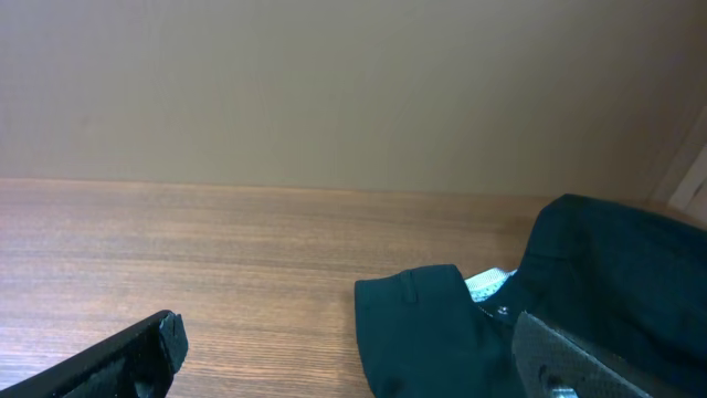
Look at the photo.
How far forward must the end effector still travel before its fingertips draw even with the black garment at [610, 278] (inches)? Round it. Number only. 7
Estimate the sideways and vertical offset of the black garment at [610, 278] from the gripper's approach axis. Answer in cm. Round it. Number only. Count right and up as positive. +22, -12
